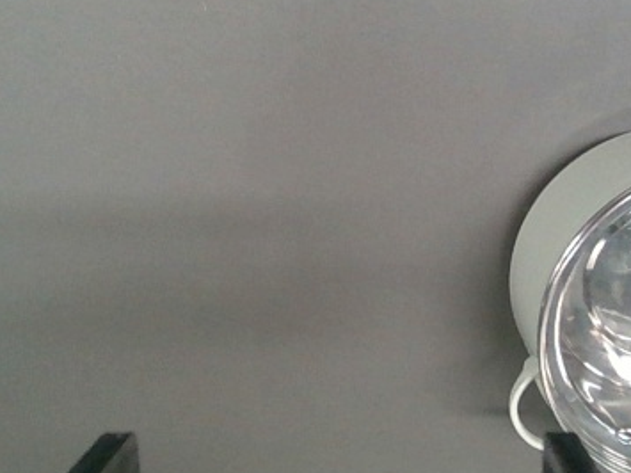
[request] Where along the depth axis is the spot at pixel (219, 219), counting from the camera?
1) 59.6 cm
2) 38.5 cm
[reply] 1
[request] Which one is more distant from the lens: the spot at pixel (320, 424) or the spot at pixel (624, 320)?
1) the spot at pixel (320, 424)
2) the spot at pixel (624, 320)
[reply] 1
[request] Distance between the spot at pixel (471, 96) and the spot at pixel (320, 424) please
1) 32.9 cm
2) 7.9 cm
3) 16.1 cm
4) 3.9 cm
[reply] 1
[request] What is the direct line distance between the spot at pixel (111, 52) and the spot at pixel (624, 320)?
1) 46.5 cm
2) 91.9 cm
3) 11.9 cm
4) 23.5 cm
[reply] 1
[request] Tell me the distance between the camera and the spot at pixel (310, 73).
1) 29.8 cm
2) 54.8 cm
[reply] 2
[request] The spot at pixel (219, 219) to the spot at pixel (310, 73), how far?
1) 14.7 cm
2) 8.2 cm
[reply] 1
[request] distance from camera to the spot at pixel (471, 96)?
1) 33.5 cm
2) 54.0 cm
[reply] 2
